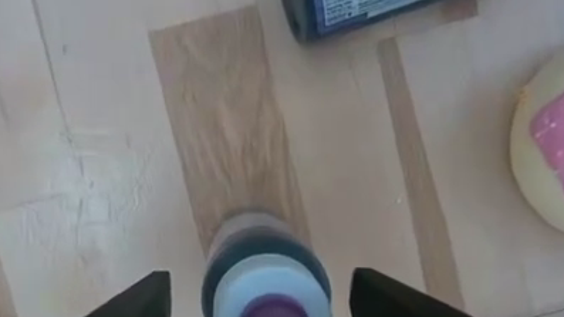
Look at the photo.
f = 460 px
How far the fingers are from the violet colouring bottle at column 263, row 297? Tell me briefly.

The violet colouring bottle at column 263, row 297 lies roughly 0.4 inches from the fingertips.

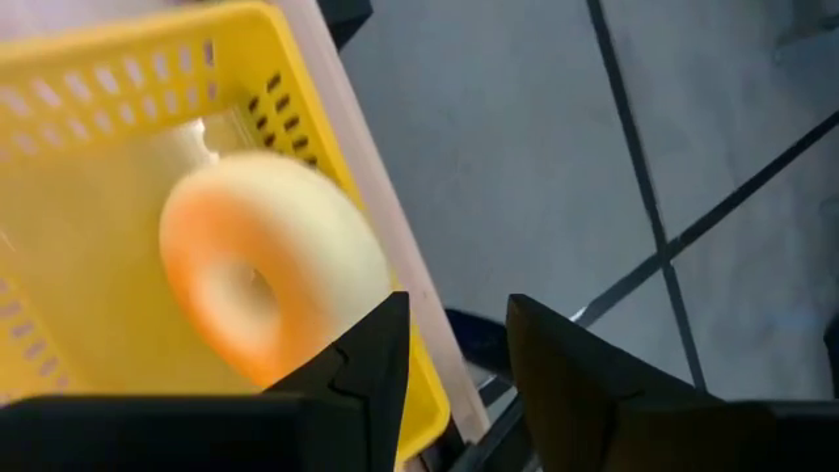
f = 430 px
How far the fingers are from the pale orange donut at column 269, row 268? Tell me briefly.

The pale orange donut at column 269, row 268 lies roughly 2.3 inches from the fingertips.

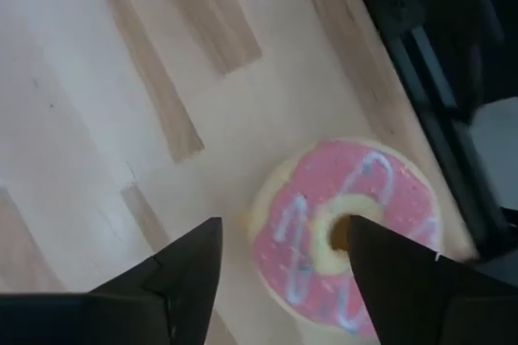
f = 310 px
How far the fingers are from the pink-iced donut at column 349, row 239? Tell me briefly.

The pink-iced donut at column 349, row 239 lies roughly 0.8 inches from the fingertips.

